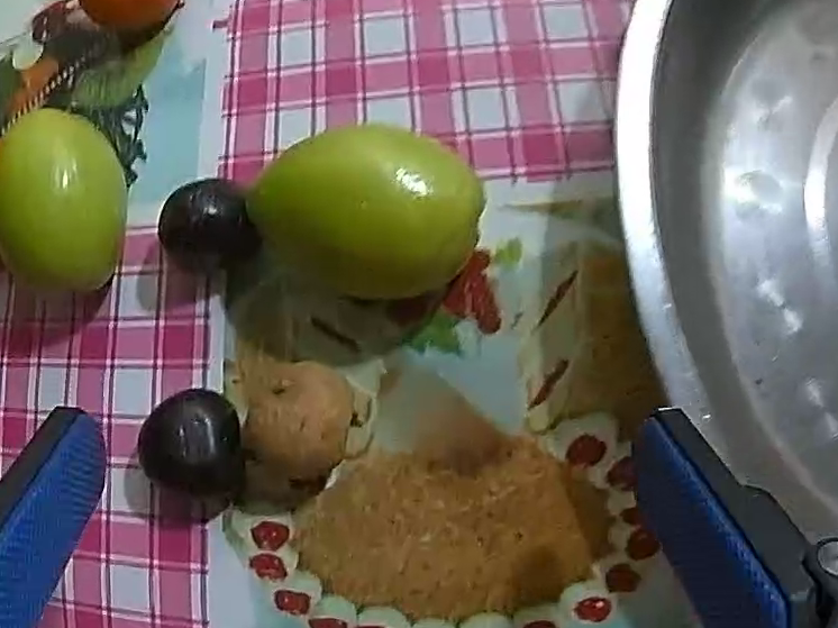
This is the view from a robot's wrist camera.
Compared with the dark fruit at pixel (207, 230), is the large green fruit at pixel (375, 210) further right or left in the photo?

right

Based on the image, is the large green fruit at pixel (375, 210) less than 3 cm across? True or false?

False.

